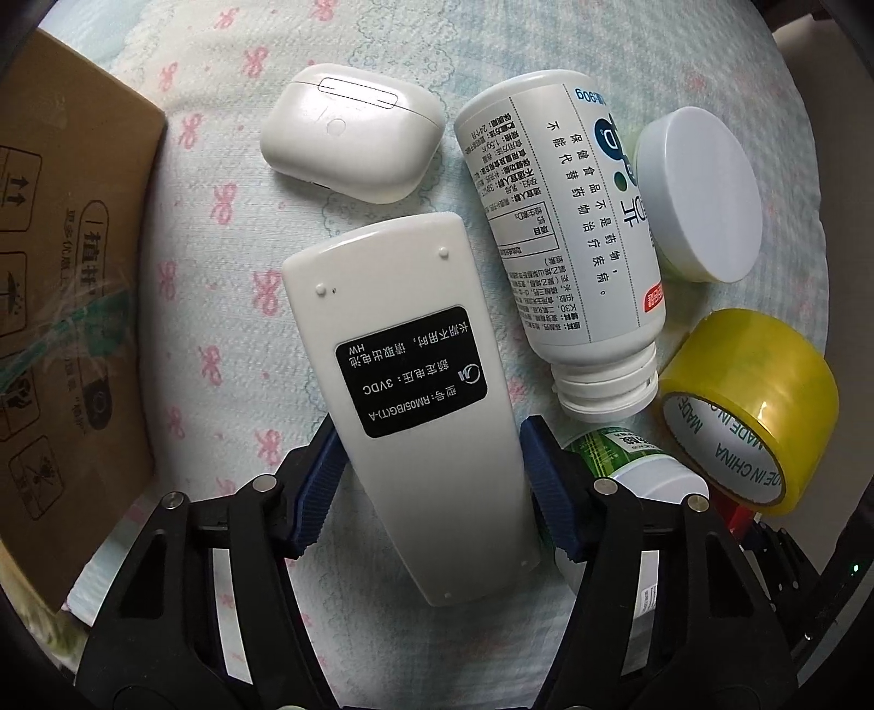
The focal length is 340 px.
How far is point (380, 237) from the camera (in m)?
0.08
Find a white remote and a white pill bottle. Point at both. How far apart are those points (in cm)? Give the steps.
White remote: at (387, 299), depth: about 8.6 cm
White pill bottle: at (547, 159), depth: about 7.8 cm
Difference in the image plane: about 5.7 cm
Depth difference = 8.6 - 7.8 = 0.8 cm
Distance = sqrt(difference in the image plane^2 + depth difference^2) = sqrt(5.7^2 + 0.8^2) = 5.8 cm
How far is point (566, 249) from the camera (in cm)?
8.7
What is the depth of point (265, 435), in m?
0.12
